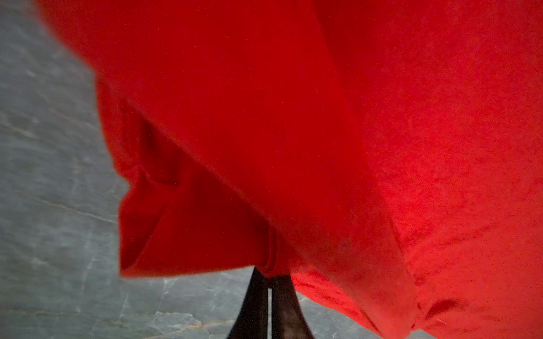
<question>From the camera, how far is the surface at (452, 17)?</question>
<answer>6.7 cm</answer>
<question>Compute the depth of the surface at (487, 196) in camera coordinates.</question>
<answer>10.4 cm</answer>
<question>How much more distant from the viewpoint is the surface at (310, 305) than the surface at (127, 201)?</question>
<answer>5.1 cm</answer>
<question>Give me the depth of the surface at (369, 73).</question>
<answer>7.2 cm</answer>
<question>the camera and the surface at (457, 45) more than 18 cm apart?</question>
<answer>no</answer>
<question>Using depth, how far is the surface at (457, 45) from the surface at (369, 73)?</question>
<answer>3.4 cm</answer>
